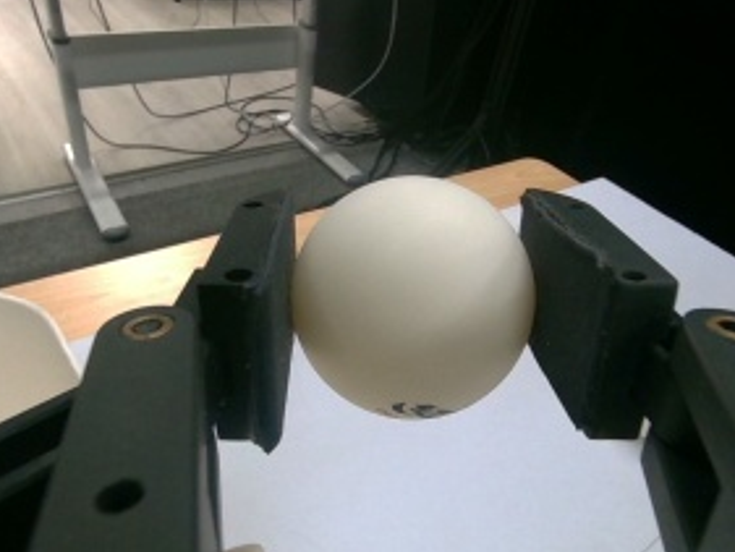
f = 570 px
[request] Which is closer to where the photo was taken from, the surface at (x=636, y=281) or the surface at (x=613, y=58)?
[reply] surface at (x=636, y=281)
[request] From the camera's point of view, is the white ball seen at (x=411, y=299) or the surface at (x=69, y=45) farther away?
[reply] surface at (x=69, y=45)
[request] Let me check the distance from the surface at (x=636, y=281) to the white ball seen at (x=411, y=299). In metres, please. Number only.
[reply] 0.035
[request] How far into the scene is the surface at (x=24, y=320), counting from the camera? In metres, please. Number only.
[reply] 0.198
[request] Find out if the surface at (x=414, y=427) is farther than 0.7 m from the camera
Return a boolean.
[reply] false
[request] How far is the surface at (x=53, y=215) to the surface at (x=414, y=427)? In metres, please. Number only.
[reply] 1.587
